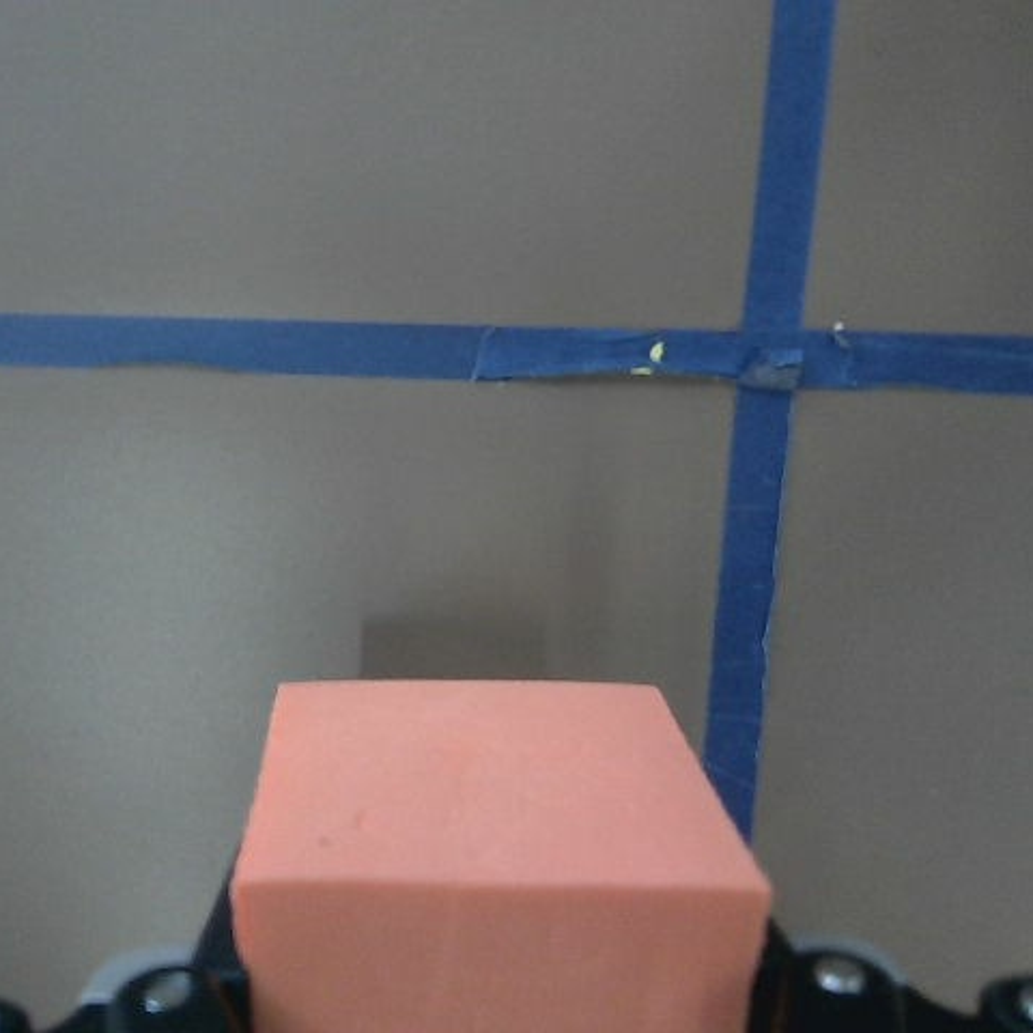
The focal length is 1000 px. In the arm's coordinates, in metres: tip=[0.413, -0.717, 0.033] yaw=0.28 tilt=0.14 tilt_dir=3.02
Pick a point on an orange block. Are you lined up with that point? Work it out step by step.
Orange block: pixel (474, 855)
Spot straight below the gripper: (470, 879)
Offset right in the picture ~ 0.003 m
Offset up in the picture ~ 0.022 m
Picture right, in the arm's axes = (cos(yaw), sin(yaw)) = (cos(0.28), sin(0.28)) = (0.961, 0.276)
Picture up, in the arm's axes = (-sin(yaw), cos(yaw)) = (-0.276, 0.961)
Move = offset right * picture right + offset up * picture up = 0.003 * (0.961, 0.276) + 0.022 * (-0.276, 0.961) = (-0.003, 0.022) m
New position = tip + move = (0.413, -0.717) + (-0.003, 0.022) = (0.410, -0.695) m
Length of the move = sqrt((-0.003)**2 + 0.022**2) = 0.022 m
Lined up (within 0.02 m)? 0.022 >= 0.02, so no
